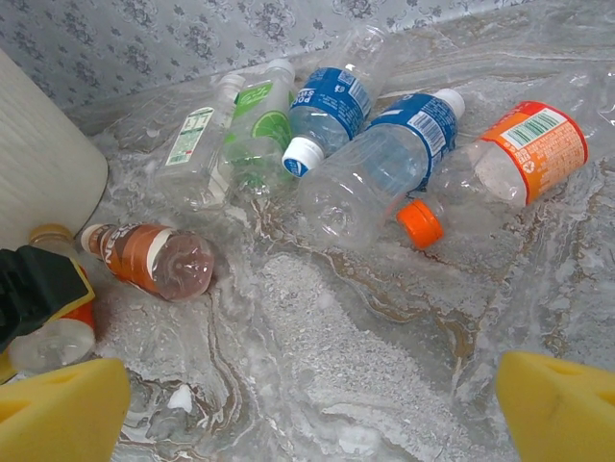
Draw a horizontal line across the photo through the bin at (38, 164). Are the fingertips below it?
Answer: yes
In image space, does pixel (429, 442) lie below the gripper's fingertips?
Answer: yes
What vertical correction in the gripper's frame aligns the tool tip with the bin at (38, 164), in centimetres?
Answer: down by 2.8 centimetres
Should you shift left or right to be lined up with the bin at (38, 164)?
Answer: left
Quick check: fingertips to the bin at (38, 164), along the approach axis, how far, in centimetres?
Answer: about 30.6 centimetres
